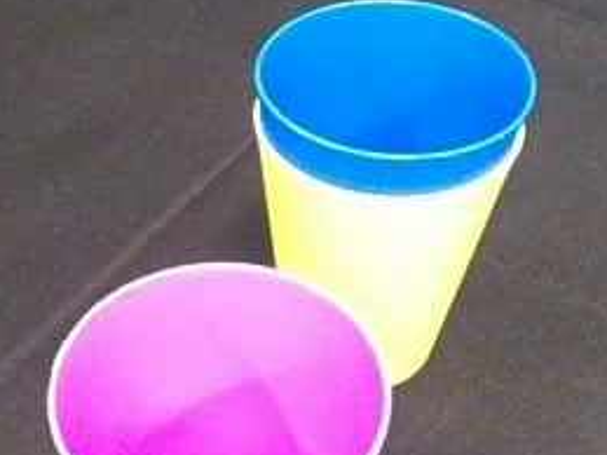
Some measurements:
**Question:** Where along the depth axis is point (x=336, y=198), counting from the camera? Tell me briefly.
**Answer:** The camera depth at point (x=336, y=198) is 21.3 cm.

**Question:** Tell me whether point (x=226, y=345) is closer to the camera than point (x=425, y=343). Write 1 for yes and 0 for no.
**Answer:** 1

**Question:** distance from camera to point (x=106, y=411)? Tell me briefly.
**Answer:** Point (x=106, y=411) is at a depth of 19.1 cm.

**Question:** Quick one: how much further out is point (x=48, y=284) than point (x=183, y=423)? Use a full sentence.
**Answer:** The front-to-back separation from point (x=183, y=423) back to point (x=48, y=284) is 8.0 cm.

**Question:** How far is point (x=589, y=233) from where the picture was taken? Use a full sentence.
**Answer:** The estimated depth of point (x=589, y=233) from the camera is 32.2 cm.

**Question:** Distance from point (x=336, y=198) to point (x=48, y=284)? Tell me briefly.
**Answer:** distance from point (x=48, y=284) to point (x=336, y=198) is roughly 12.6 cm

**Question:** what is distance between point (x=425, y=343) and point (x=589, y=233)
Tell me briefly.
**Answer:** The estimated distance from point (x=589, y=233) to point (x=425, y=343) is 8.8 cm.

